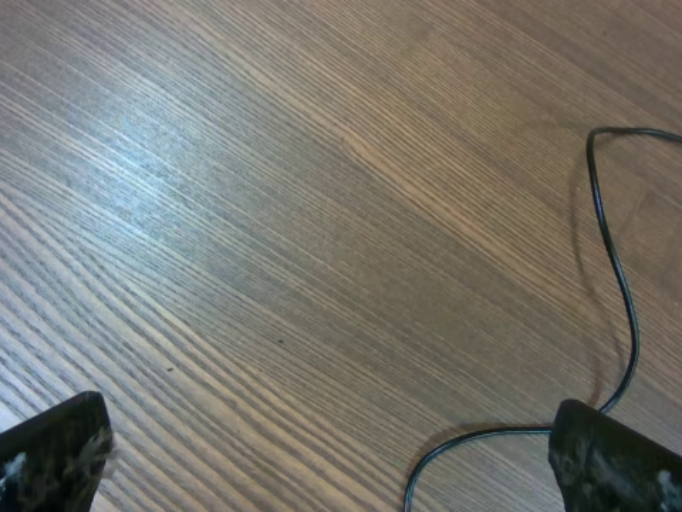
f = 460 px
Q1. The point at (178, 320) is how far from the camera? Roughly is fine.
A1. The camera is 23 centimetres from the point at (178, 320).

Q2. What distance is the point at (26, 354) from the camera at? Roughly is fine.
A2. 21 centimetres.

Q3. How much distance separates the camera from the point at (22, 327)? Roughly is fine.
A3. 21 centimetres from the camera.

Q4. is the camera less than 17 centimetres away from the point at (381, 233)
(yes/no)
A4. No.

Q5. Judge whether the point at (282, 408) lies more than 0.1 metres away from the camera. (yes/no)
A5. Yes.

